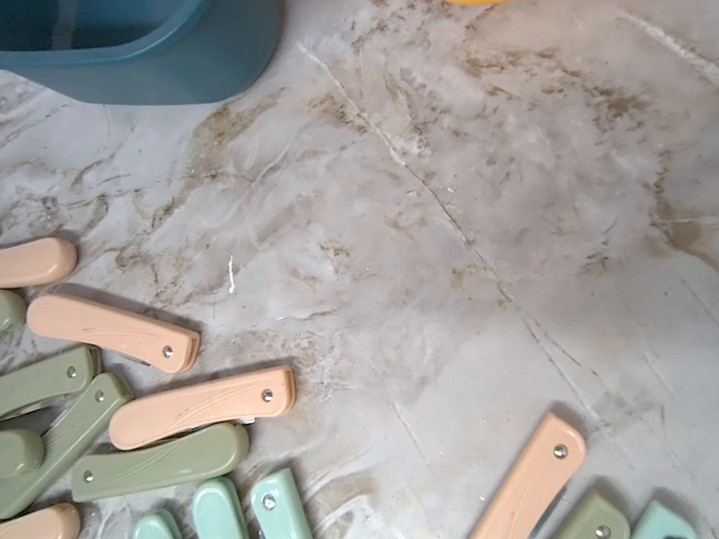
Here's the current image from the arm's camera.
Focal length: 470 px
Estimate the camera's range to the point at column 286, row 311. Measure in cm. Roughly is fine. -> 24 centimetres
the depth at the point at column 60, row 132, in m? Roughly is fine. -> 0.31 metres
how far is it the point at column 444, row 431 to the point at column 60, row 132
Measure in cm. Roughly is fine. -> 27 centimetres
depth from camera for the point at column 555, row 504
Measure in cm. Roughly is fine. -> 19 centimetres
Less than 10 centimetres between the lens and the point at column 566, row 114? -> nope
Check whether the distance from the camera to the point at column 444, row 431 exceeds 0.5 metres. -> nope
